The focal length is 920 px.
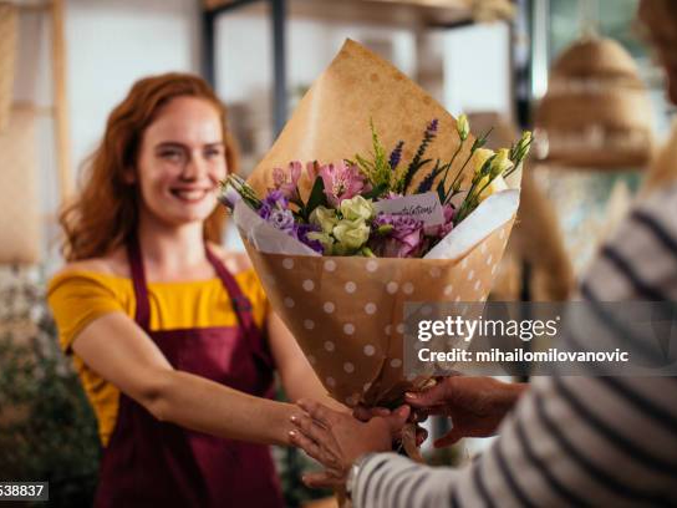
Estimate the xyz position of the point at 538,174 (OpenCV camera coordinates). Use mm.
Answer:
(1070, -423, 4938)

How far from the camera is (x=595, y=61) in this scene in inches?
143

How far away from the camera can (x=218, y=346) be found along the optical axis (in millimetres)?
1844

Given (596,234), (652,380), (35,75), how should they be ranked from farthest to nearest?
(596,234) > (35,75) > (652,380)

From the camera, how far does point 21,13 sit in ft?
10.9

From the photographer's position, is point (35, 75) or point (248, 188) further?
point (35, 75)

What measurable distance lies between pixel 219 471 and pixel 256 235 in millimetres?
827

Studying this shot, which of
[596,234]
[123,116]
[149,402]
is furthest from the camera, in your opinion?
[596,234]

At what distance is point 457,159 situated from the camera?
1.27 m

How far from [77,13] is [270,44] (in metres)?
0.74

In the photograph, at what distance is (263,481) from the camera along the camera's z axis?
186cm

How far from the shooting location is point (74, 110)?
3.42m

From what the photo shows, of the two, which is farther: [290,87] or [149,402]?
[290,87]

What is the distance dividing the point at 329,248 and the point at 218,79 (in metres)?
2.61

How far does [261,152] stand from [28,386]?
1.16m

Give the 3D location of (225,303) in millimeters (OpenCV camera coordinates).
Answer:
(-234, 102, 1914)

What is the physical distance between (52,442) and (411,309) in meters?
2.05

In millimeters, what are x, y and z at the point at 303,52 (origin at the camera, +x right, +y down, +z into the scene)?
(-146, -827, 3787)

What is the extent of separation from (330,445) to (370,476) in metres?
0.18

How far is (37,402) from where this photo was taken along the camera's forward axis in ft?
9.45

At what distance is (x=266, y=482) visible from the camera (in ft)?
6.12

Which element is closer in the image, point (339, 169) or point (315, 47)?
point (339, 169)

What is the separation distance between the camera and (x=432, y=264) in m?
1.09
